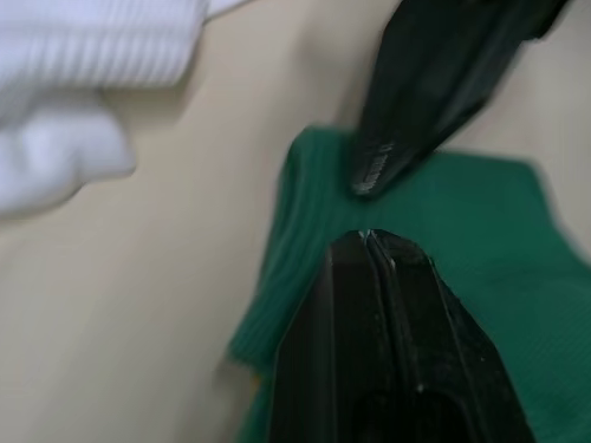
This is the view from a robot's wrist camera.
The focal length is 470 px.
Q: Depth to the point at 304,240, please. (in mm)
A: Its depth is about 113 millimetres.
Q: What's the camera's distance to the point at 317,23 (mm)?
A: About 210 millimetres from the camera.
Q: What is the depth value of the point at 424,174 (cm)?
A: Around 12.5 centimetres.
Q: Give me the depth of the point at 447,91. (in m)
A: 0.104 metres.
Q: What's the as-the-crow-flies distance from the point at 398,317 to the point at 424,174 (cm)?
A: My estimate is 7.0 centimetres.
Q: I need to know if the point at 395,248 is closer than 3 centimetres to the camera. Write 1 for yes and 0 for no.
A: 0
